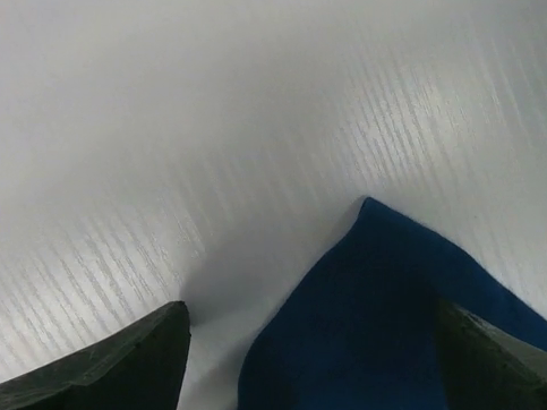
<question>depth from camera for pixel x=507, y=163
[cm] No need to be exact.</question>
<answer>14 centimetres</answer>
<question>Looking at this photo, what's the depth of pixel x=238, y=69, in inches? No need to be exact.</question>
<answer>6 inches</answer>
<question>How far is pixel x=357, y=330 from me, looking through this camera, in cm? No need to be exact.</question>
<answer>15 centimetres</answer>
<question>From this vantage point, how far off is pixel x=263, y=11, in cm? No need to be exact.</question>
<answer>14 centimetres</answer>
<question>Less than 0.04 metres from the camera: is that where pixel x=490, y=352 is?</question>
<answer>nope</answer>
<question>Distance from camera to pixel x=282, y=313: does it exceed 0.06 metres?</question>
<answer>yep</answer>
